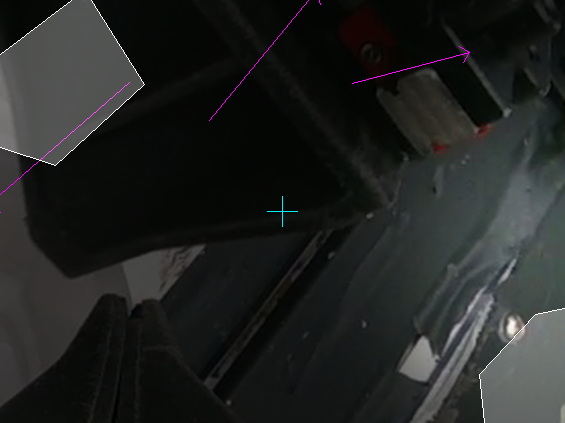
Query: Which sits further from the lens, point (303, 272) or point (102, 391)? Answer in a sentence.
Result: Of point (102, 391) and point (303, 272), the one sitting further away is point (303, 272).
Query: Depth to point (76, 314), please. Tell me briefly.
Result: The depth at point (76, 314) is 19.4 cm.
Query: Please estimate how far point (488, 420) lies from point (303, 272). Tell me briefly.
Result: The straight-line distance between point (488, 420) and point (303, 272) is 9.3 cm.
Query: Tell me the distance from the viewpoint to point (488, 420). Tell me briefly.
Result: In camera coordinates, point (488, 420) has a depth of 29.7 cm.
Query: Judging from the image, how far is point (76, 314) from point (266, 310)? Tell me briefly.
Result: The Euclidean distance from point (76, 314) to point (266, 310) measures 7.6 cm.
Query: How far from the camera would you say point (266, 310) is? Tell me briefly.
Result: The distance between the lens and point (266, 310) is 25.4 cm.
